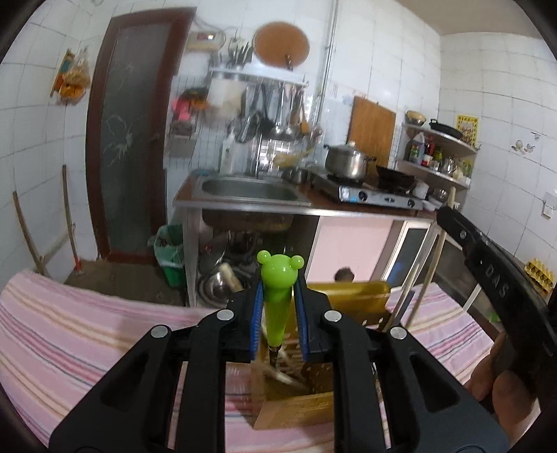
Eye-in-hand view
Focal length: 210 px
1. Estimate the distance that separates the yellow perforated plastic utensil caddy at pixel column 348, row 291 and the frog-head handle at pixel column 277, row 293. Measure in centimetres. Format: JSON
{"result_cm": 10.1}
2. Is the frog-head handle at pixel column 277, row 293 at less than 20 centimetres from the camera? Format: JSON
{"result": true}
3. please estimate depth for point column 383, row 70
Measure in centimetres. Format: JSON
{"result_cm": 125.0}
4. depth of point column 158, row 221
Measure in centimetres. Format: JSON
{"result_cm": 133.1}
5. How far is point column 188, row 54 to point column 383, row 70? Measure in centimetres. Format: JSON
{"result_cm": 144.1}
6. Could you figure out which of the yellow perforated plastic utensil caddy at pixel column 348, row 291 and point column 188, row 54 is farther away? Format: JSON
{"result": "point column 188, row 54"}
